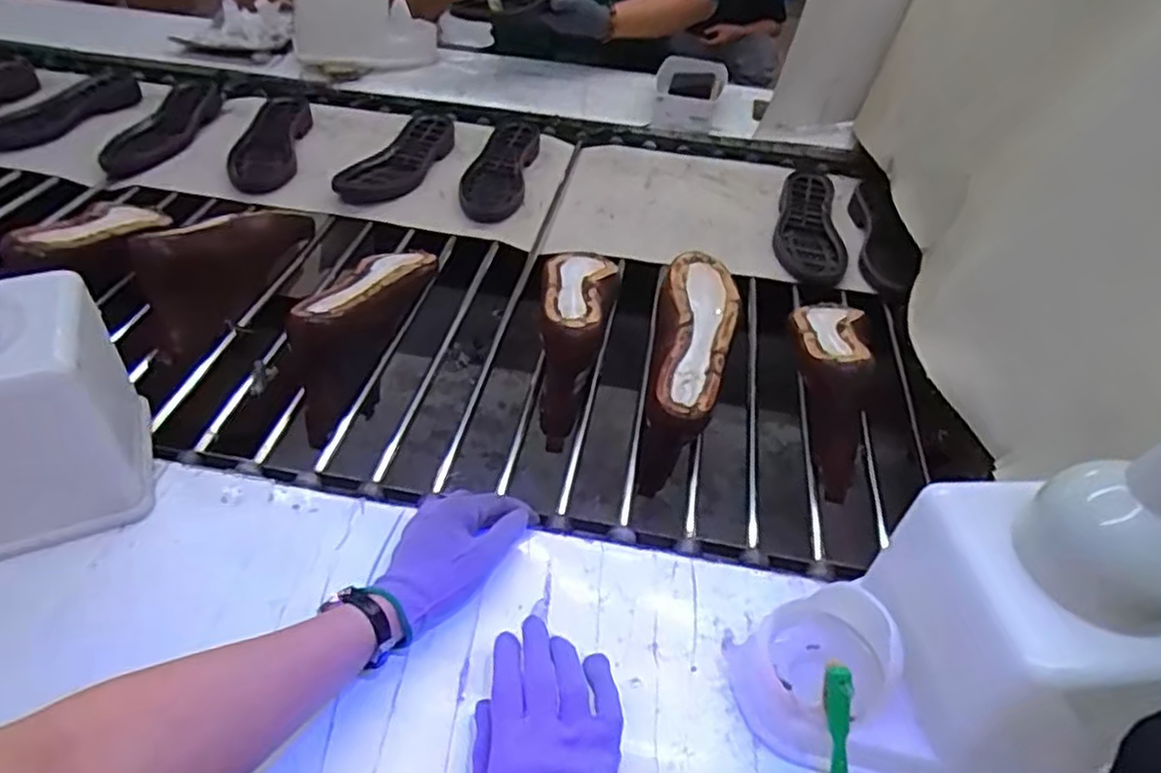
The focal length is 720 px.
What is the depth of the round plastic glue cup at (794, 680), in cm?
47.9
